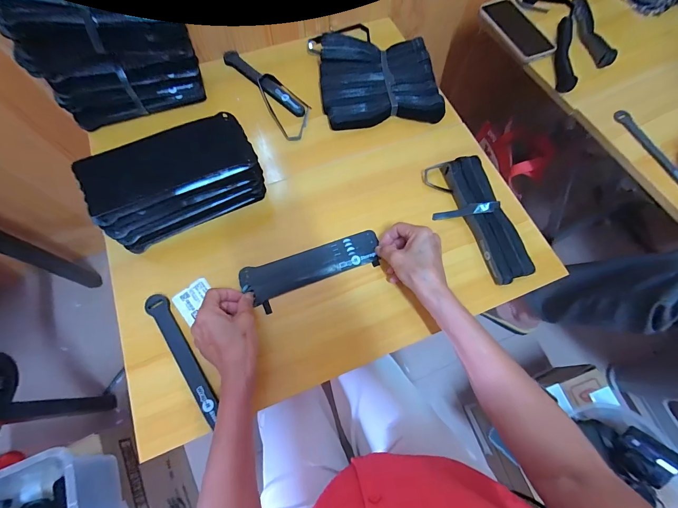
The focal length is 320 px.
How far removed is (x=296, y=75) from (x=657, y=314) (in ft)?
2.367

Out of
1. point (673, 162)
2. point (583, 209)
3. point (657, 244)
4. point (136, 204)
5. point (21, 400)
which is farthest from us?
point (583, 209)

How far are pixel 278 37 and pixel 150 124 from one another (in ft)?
0.948

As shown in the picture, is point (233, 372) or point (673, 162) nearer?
point (233, 372)

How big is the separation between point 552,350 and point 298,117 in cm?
94.2

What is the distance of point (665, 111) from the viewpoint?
22.08 inches

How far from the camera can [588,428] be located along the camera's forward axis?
0.635 m

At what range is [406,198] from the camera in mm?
497

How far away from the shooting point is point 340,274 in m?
0.450

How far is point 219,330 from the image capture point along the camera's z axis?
357mm

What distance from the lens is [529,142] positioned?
81.7cm

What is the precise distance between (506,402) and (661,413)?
80.2cm

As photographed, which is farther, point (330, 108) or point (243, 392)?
point (330, 108)

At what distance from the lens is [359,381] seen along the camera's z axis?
45.9 centimetres

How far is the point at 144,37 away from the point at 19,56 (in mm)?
154

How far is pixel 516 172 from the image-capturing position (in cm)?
77.4

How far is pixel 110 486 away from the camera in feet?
1.655

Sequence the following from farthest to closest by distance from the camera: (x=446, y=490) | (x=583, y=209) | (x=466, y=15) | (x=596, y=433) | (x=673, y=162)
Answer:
(x=583, y=209)
(x=466, y=15)
(x=596, y=433)
(x=673, y=162)
(x=446, y=490)

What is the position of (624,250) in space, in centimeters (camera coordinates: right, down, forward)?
(94.1, -1.1, 105.1)

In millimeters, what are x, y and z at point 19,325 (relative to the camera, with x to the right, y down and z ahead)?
(-911, 204, 909)

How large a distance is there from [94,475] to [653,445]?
96.0cm

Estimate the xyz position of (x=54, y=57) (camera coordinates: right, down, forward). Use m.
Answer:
(-0.381, -0.263, 0.426)

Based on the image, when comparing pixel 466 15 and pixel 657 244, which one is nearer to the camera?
pixel 466 15
